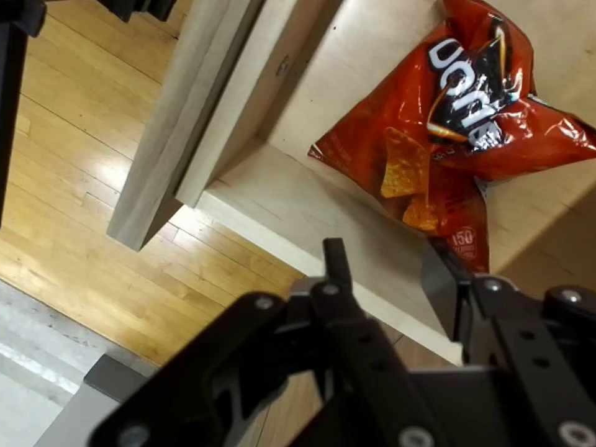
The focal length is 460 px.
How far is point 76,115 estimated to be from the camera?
1296mm

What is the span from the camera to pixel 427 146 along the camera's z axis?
0.782ft

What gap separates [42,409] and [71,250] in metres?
0.967

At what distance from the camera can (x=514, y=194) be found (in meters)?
0.281

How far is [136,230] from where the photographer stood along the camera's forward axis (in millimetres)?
238

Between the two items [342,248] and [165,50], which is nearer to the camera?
[342,248]

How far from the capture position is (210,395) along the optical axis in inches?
3.57

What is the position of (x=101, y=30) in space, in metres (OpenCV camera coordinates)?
(-0.495, -0.488, 1.153)

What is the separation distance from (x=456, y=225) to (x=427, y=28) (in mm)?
113

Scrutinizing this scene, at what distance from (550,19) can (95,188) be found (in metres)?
1.393

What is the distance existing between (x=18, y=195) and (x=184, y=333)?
2.329 ft

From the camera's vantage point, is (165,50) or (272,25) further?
(165,50)

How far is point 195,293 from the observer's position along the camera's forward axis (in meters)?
1.531

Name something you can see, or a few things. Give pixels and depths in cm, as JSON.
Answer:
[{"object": "red packet", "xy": [379, 123], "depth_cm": 25.8}]

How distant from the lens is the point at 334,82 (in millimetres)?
284

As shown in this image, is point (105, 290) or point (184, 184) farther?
point (105, 290)

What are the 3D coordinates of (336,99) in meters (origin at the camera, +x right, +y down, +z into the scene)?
(0.024, -0.079, 0.287)

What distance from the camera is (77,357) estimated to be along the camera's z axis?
1814 millimetres
